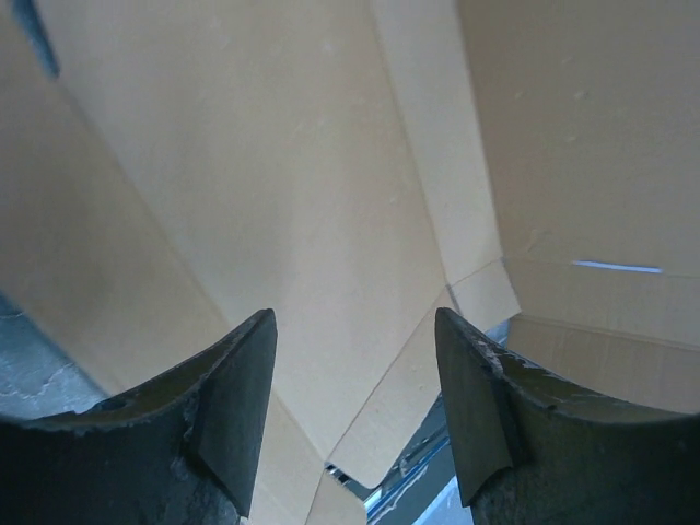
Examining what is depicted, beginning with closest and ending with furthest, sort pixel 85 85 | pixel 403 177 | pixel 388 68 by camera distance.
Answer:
pixel 85 85 → pixel 388 68 → pixel 403 177

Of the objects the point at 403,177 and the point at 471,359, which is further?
the point at 403,177

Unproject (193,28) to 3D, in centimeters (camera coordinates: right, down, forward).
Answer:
(-6.9, -9.8, 17.7)

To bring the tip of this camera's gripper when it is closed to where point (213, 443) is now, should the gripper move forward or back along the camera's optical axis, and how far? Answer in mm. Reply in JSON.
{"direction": "back", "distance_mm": 64}

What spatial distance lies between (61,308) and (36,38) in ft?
0.297

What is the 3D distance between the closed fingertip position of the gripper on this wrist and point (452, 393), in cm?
4.5

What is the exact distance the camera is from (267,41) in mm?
207

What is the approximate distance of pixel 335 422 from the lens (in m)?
0.282

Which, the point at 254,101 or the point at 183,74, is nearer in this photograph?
the point at 183,74

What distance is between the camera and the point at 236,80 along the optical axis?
19.6cm

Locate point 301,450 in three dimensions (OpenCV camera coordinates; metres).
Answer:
(-0.034, 0.115, 0.259)

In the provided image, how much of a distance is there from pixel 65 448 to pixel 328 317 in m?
0.220

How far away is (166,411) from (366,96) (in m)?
0.242

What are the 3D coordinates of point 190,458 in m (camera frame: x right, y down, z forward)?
(-0.029, 0.035, 0.074)

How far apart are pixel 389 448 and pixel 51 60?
322mm

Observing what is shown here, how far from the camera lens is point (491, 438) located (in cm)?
8.5

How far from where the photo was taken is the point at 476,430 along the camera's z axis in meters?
0.096

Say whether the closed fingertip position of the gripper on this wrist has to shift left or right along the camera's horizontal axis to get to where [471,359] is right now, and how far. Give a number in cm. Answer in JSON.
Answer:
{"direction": "right", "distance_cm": 2.9}

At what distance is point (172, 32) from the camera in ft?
0.561

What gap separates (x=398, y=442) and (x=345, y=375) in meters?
0.108

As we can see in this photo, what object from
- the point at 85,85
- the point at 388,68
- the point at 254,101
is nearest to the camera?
the point at 85,85

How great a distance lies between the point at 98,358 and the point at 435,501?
0.367m

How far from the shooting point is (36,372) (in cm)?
14.8

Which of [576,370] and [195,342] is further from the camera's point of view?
[576,370]

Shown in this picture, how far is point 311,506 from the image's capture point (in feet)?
0.894

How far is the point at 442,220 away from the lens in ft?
1.188

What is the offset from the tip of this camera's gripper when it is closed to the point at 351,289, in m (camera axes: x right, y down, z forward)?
(-0.001, -0.001, 0.131)
